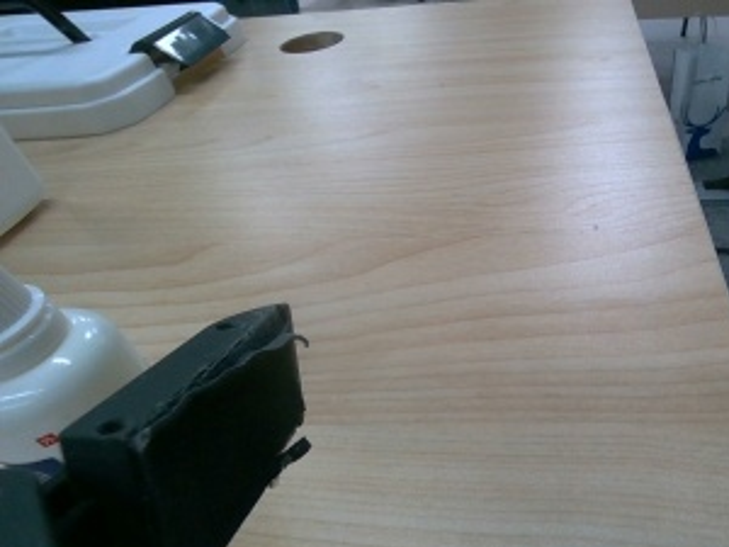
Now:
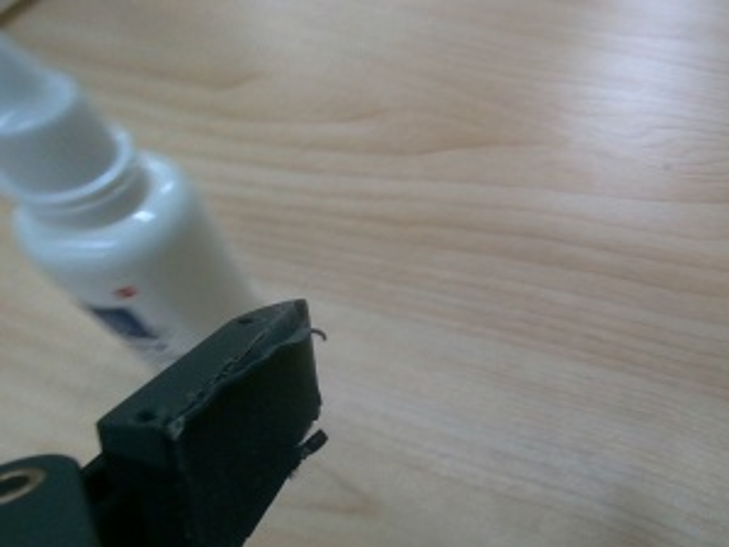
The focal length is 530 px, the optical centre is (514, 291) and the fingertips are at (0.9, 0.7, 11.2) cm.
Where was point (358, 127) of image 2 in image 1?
[302, 265]
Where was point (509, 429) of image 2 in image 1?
[480, 507]
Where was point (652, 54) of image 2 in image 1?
[565, 142]
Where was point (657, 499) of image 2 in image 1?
[652, 544]
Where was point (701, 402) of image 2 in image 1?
[677, 431]
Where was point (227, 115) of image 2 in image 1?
[182, 284]
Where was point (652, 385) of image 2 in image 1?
[622, 427]
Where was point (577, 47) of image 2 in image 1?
[498, 153]
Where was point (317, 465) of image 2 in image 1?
out of view
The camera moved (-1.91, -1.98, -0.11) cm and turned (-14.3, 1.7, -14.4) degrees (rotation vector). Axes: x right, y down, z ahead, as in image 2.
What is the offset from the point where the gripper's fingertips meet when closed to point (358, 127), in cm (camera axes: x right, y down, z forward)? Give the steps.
Match in image 1: (302, 265)
Lens distortion: small
Corrected for the turn = (302, 265) rotated by (14.3, -1.7, 14.4) degrees = (302, 69)
Parallax in y = 69 - 127 = -58 px
Pixels from centre = 69 - 291 = -222 px
Depth = (focal length * move down - pixels from centre * move ahead) / parallax = (530 * (-1.98) - (-222) * (-0.11)) / (-58) = (-1049.4 - 24.42) / (-58) = -1073.82 / (-58) = 18.5 cm
Right of the camera = (x - centre x) * depth / focal length = (358 - 514) * 18.5 / 530 = -5.4 cm
Down from the camera = (y - centre y) * depth / focal length = (127 - 291) * 18.5 / 530 = -5.7 cm
Offset = (right, down, depth) - fingertips = (-5.4, -5.7, 18.5) - (0.9, 0.7, 11.2) = (-6.3, -6.4, 7.3) cm
Between the fingers? no
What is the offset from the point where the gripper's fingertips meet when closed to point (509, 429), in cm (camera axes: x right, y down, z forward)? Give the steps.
Match in image 1: (480, 507)
Lens distortion: small
Corrected for the turn = (480, 507) rotated by (14.3, -1.7, 14.4) degrees = (433, 350)
Parallax in y = 350 - 429 = -79 px
Pixels from centre = 350 - 291 = 59 px
Depth = (focal length * move down - pixels from centre * move ahead) / parallax = (530 * (-1.98) - 59 * (-0.11)) / (-79) = (-1049.4 - (-6.49)) / (-79) = -1042.91 / (-79) = 13.2 cm
Right of the camera = (x - centre x) * depth / focal length = (509 - 514) * 13.2 / 530 = -0.1 cm
Down from the camera = (y - centre y) * depth / focal length = (429 - 291) * 13.2 / 530 = 3.4 cm
Offset = (right, down, depth) - fingertips = (-0.1, 3.4, 13.2) - (0.9, 0.7, 11.2) = (-1.0, 2.7, 2.0) cm
Between the fingers? no
